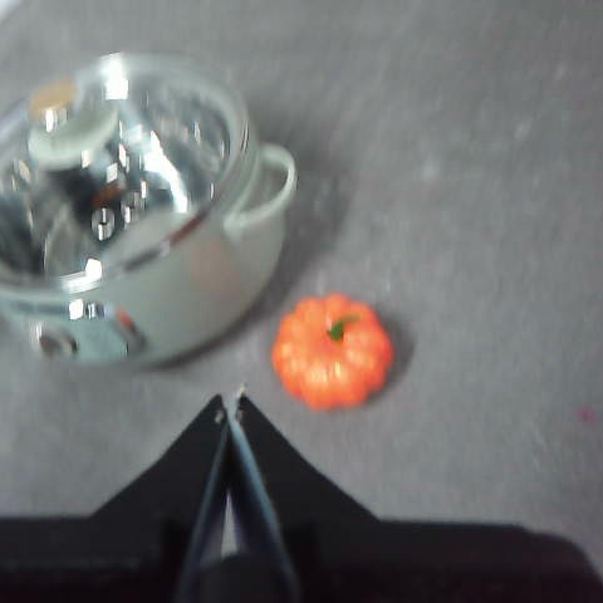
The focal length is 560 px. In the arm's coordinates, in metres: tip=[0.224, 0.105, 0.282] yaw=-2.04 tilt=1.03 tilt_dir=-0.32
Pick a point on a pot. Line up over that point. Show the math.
Pot: pixel (117, 207)
Spot straight below the gripper: (329, 601)
Error right in the picture: about -0.164 m
Error up in the picture: about 0.335 m
Picture right, in the arm's axes = (cos(yaw), sin(yaw)) = (cos(-2.04), sin(-2.04)) = (-0.452, -0.892)
Picture up, in the arm's axes = (-sin(yaw), cos(yaw)) = (0.892, -0.452)
Move = error right * picture right + error up * picture up = -0.164 * (-0.452, -0.892) + 0.335 * (0.892, -0.452) = (0.373, -0.005) m
Goal = tip + move = (0.224, 0.105) + (0.373, -0.005) = (0.597, 0.100) m
Length of the move = sqrt(0.373^2 + (-0.005)^2) = 0.373 m
Lined up before moving (within 0.02 m)? 0.373 >= 0.02, so no
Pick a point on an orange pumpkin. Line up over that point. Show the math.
Orange pumpkin: pixel (333, 348)
Spot straight below the gripper: (329, 601)
Error right in the picture: about 0.022 m
Error up in the picture: about 0.141 m
Picture right, in the arm's axes = (cos(yaw), sin(yaw)) = (cos(-2.04), sin(-2.04)) = (-0.452, -0.892)
Picture up, in the arm's axes = (-sin(yaw), cos(yaw)) = (0.892, -0.452)
Move = error right * picture right + error up * picture up = 0.022 * (-0.452, -0.892) + 0.141 * (0.892, -0.452) = (0.116, -0.083) m
Goal = tip + move = (0.224, 0.105) + (0.116, -0.083) = (0.340, 0.022) m
Length of the move = sqrt(0.116^2 + (-0.083)^2) = 0.143 m
Lined up before moving (within 0.02 m)? 0.143 >= 0.02, so no
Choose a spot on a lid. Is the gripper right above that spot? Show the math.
Lid: pixel (126, 168)
Spot straight below the gripper: (329, 601)
Error right in the picture: about -0.145 m
Error up in the picture: about 0.350 m
Picture right, in the arm's axes = (cos(yaw), sin(yaw)) = (cos(-2.04), sin(-2.04)) = (-0.452, -0.892)
Picture up, in the arm's axes = (-sin(yaw), cos(yaw)) = (0.892, -0.452)
Move = error right * picture right + error up * picture up = -0.145 * (-0.452, -0.892) + 0.350 * (0.892, -0.452) = (0.378, -0.029) m
Goal = tip + move = (0.224, 0.105) + (0.378, -0.029) = (0.602, 0.076) m
Length of the move = sqrt(0.378^2 + (-0.029)^2) = 0.379 m
Lined up (within 0.02 m)? 0.379 >= 0.02, so no
